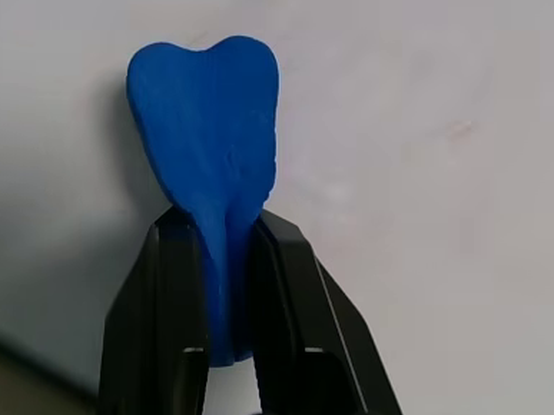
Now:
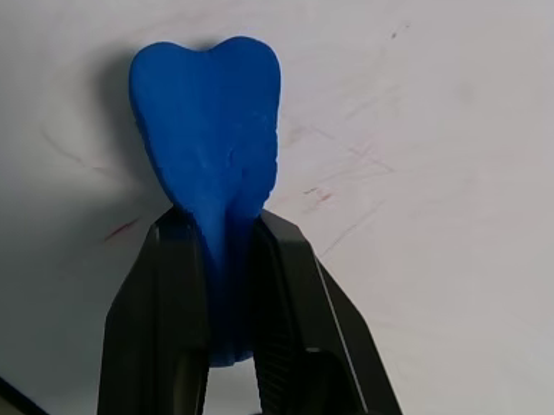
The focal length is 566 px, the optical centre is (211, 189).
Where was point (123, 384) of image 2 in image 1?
on the gripper
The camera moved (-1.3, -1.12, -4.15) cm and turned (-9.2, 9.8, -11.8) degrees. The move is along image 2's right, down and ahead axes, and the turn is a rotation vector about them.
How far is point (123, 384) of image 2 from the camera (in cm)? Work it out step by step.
In image 1: it moves with the camera, so can't triangulate
Estimated depth: about 8.0 cm
